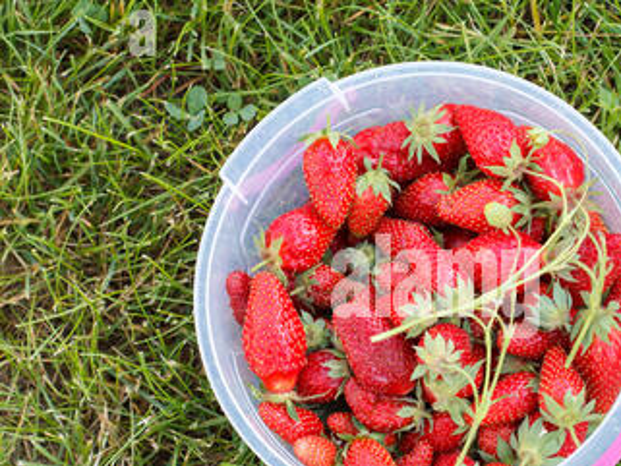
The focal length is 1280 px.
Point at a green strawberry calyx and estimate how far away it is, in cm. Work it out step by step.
Position in the image: (426, 132)
Edge pixels: (416, 159), (438, 105)
Size in pixels = √((438 - 416)² + (159 - 105)²) = 58 px
Actual size ≈ 2.4 cm
Depth = focal length · actual size / size in pixels = 1280 · 2.4 / 58 = 53.0 cm
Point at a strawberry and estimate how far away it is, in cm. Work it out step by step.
Position in the image: (273, 335)
Edge pixels: (264, 271), (281, 391)
Size in pixels = √((281 - 264)² + (391 - 271)²) = 121 px
Actual size ≈ 4.9 cm
Depth = focal length · actual size / size in pixels = 1280 · 4.9 / 121 = 51.8 cm
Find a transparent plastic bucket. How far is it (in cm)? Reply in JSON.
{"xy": [287, 190], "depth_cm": 57.5}
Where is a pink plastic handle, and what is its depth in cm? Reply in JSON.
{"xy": [598, 465], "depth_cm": 51.4}
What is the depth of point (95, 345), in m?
0.586
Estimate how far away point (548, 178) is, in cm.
51.2
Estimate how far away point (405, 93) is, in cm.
56.3
